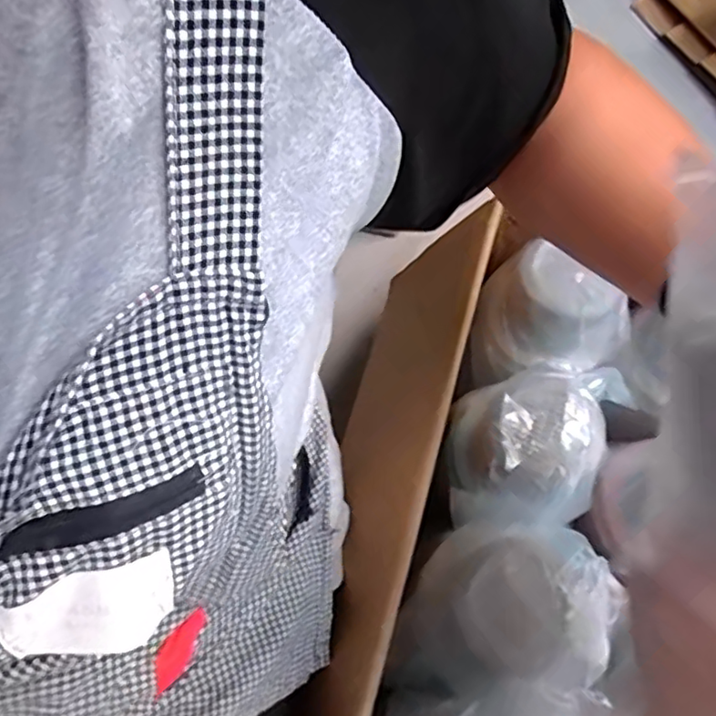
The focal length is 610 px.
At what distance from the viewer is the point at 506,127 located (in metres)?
0.32

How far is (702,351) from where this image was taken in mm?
182

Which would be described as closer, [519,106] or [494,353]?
[519,106]

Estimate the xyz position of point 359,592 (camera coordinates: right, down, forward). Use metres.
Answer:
(0.001, 0.182, 0.474)

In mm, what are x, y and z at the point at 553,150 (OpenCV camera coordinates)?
(113, -120, 353)

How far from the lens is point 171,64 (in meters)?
0.17

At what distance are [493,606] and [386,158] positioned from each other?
32.4cm

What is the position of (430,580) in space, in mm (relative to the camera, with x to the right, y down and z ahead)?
(57, 176, 484)

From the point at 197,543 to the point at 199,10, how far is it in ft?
0.58

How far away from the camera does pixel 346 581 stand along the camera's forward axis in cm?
48.3

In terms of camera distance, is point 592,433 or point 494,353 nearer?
point 592,433

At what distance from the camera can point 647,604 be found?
0.730ft

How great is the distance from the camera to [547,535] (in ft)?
1.49

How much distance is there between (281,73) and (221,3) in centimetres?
2.6

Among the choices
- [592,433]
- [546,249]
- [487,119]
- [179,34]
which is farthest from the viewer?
[546,249]

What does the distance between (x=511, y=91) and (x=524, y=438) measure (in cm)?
27.4

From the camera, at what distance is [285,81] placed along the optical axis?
19.4 cm

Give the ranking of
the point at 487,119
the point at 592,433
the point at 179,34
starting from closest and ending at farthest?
1. the point at 179,34
2. the point at 487,119
3. the point at 592,433

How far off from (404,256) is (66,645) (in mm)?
891

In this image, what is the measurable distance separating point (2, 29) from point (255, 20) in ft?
0.22

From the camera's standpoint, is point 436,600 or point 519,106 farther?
point 436,600

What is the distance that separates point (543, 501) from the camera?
0.47 m

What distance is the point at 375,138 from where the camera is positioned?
9.09 inches
